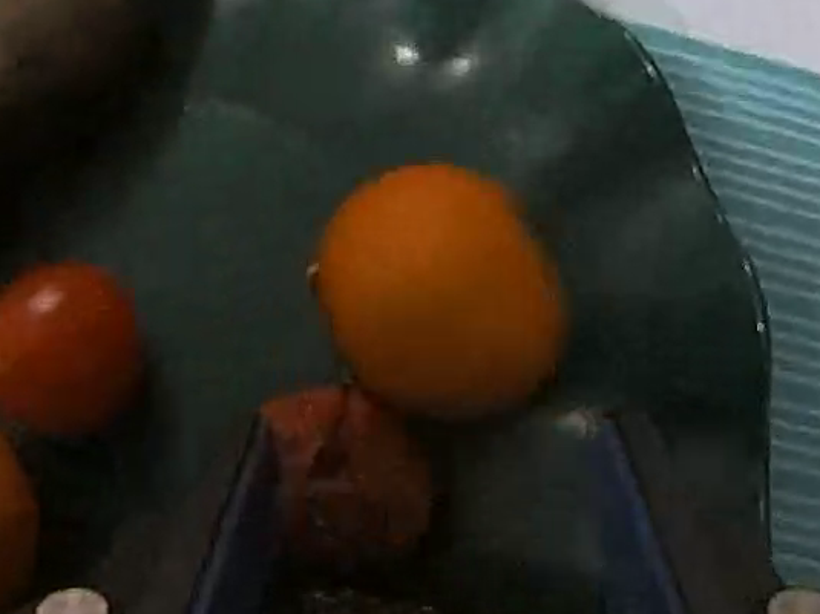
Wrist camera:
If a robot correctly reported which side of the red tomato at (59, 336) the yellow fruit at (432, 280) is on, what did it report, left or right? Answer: right
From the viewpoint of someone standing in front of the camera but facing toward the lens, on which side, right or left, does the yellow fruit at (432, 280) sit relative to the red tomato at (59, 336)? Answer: left
